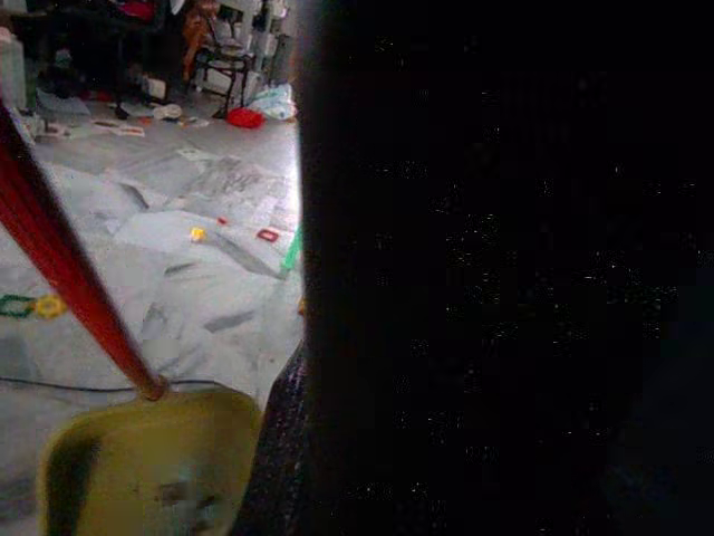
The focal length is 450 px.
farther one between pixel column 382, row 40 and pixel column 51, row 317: pixel column 51, row 317
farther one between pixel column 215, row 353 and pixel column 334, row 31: pixel column 215, row 353
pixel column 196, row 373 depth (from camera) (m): 1.019
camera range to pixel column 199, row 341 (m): 1.104
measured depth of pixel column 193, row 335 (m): 1.114
